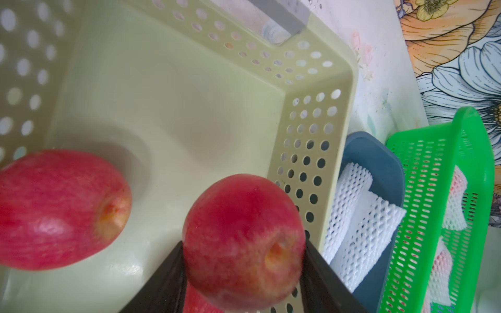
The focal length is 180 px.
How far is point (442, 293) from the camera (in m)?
0.30
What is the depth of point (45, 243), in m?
0.08
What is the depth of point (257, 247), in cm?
6.9
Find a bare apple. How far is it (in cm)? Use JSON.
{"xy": [243, 217], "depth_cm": 7.2}
